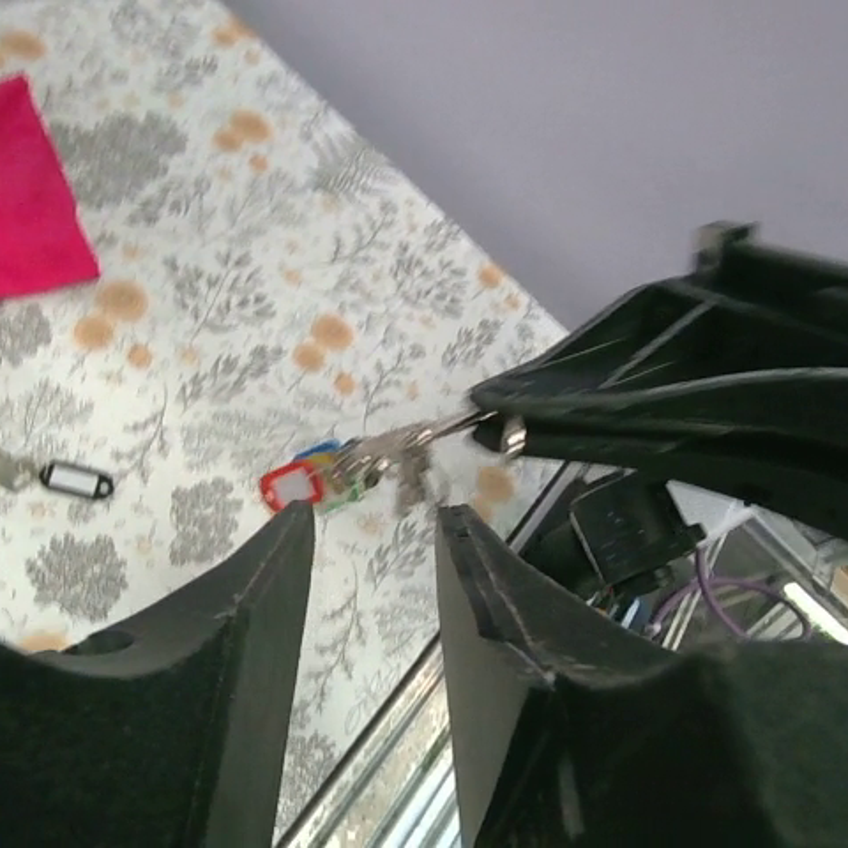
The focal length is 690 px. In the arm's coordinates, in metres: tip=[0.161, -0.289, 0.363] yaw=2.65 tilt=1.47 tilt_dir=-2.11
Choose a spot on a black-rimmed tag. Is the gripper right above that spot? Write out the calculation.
Black-rimmed tag: pixel (68, 477)
Going straight down, the gripper lands at: (137, 749)
Gap right in the picture: about -0.078 m
Gap up in the picture: about 0.166 m
Picture right, in the arm's axes = (cos(yaw), sin(yaw)) = (cos(2.65), sin(2.65)) = (-0.882, 0.472)
Picture up, in the arm's axes = (-sin(yaw), cos(yaw)) = (-0.472, -0.882)
Move = gap right * picture right + gap up * picture up = -0.078 * (-0.882, 0.472) + 0.166 * (-0.472, -0.882) = (-0.010, -0.183) m
New position = tip + move = (0.161, -0.289) + (-0.010, -0.183) = (0.151, -0.472) m
Length of the move = sqrt((-0.010)^2 + (-0.183)^2) = 0.183 m
Lined up (within 0.02 m)? 0.183 >= 0.02, so no
